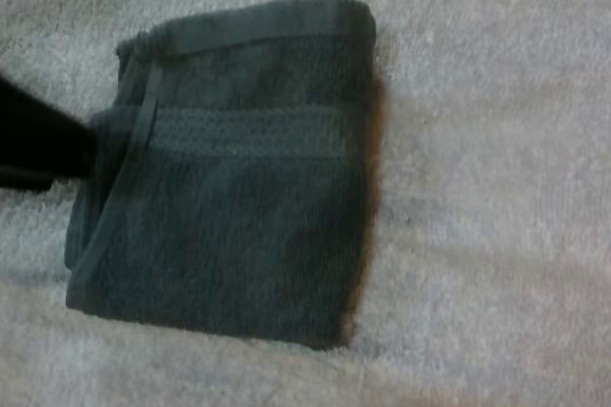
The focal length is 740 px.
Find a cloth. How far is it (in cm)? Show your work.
Position in the image: (217, 221)
Opposite edges: (202, 331), (247, 8)
Size in the image = sqrt((247 - 202)^2 + (331 - 8)^2) = 326 px
Real size: about 16.7 cm
Depth = focal length * real size / size in the image = 740 * 16.7 / 326 = 37.9 cm
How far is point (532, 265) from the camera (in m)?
0.347
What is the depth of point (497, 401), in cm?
33.4
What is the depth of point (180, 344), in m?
0.369
